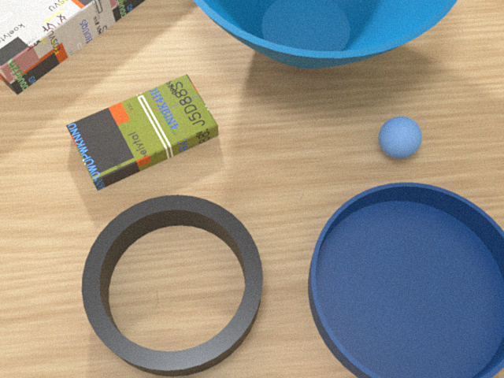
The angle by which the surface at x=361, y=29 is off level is 53°.
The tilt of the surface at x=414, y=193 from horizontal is 89°.
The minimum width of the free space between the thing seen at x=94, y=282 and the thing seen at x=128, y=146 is 3.0 cm.
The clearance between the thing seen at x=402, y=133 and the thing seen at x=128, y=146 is 9.9 cm.
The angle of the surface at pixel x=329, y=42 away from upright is 90°.
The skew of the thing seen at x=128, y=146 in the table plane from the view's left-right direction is 29°.
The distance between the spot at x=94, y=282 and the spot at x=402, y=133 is 19.3 cm.
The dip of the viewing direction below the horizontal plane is 65°.
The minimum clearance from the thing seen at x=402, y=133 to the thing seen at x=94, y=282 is 10.1 cm.
